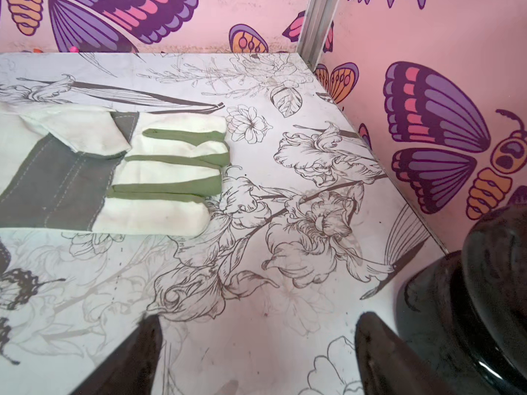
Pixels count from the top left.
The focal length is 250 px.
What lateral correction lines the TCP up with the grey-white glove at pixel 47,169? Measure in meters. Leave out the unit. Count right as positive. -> -0.186
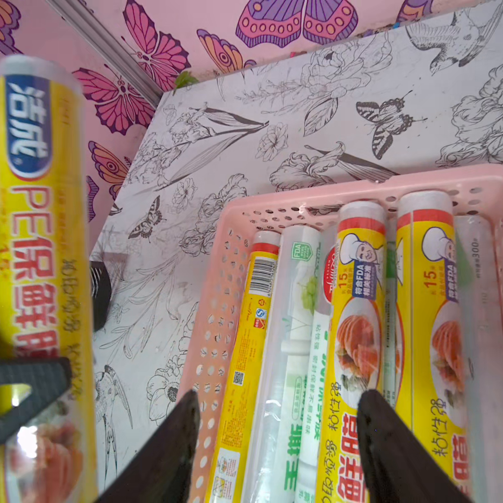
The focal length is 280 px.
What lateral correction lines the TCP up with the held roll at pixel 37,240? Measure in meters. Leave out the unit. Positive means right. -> -0.113
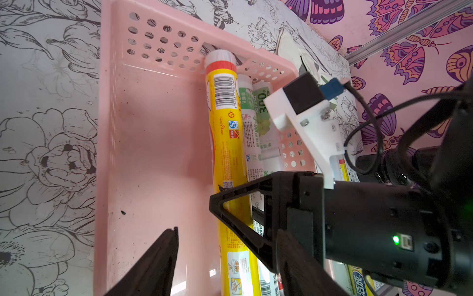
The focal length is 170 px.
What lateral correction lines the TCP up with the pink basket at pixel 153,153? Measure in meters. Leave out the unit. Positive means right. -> -0.092
